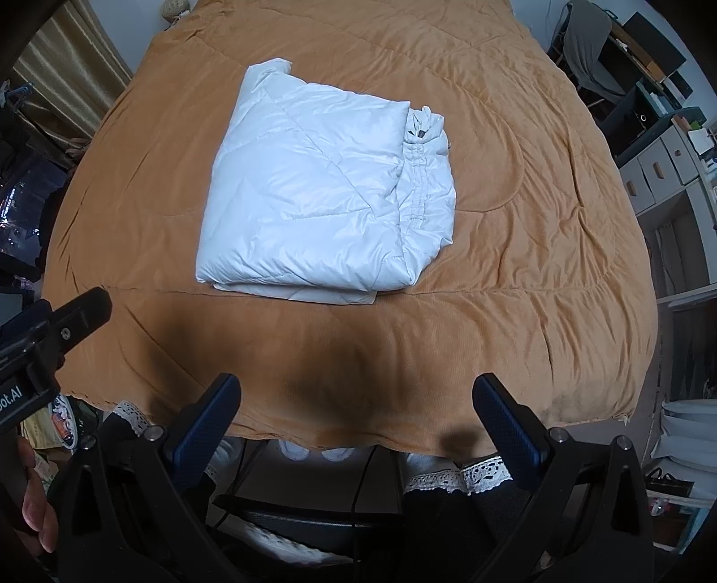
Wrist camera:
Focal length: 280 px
### What distance is the spot at pixel [264, 145] from the camera at? Measure in cm.
about 32.2 cm

### Give me the range from the camera to the quilt located at [515, 277]. Measure in cm. (Use "n/a" if it's out of view.)
about 40.8 cm

### Locate any jacket with one point. (Use "n/a" if it's out of view.)
[323, 197]

